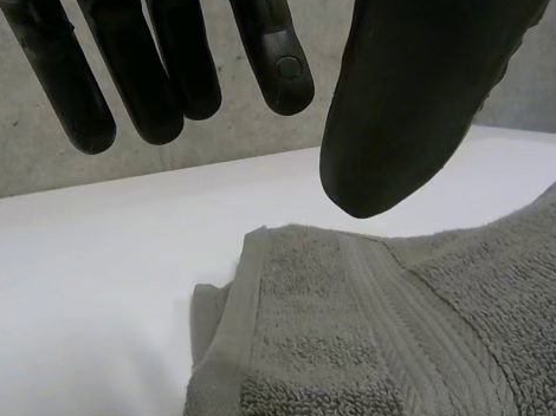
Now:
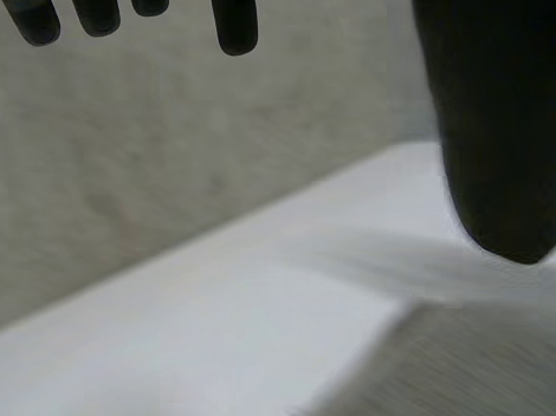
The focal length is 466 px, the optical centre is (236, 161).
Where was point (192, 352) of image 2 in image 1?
[276, 218]
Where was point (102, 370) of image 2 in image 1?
[195, 218]
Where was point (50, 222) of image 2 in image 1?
hidden
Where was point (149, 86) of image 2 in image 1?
hidden
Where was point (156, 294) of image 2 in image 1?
[237, 186]
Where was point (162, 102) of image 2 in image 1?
hidden
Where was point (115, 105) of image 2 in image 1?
[224, 27]
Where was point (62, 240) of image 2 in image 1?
hidden
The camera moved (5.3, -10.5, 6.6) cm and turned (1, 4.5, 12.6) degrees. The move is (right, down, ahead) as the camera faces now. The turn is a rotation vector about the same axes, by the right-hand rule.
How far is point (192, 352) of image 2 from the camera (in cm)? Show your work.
Match in image 1: (276, 218)
Lens distortion: small
With the camera's turn undone = (276, 218) rotated by (-1, -4.5, -12.6) degrees = (252, 220)
Parallax in y = 220 - 352 = -132 px
Pixels from centre = 220 - 161 = 59 px
Depth = (focal length * move down - pixels from centre * move ahead) / parallax = (466 * (-10.5) - 59 * 6.6) / (-132) = (-4893 - 389.4) / (-132) = -5282.4 / (-132) = 40.0 cm
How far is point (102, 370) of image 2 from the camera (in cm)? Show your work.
Match in image 1: (195, 218)
Lens distortion: small
With the camera's turn undone = (195, 218) rotated by (-1, -4.5, -12.6) degrees = (172, 238)
Parallax in y = 238 - 370 = -132 px
Pixels from centre = 238 - 161 = 77 px
Depth = (focal length * move down - pixels from centre * move ahead) / parallax = (466 * (-10.5) - 77 * 6.6) / (-132) = (-4893 - 508.2) / (-132) = -5401.2 / (-132) = 40.9 cm
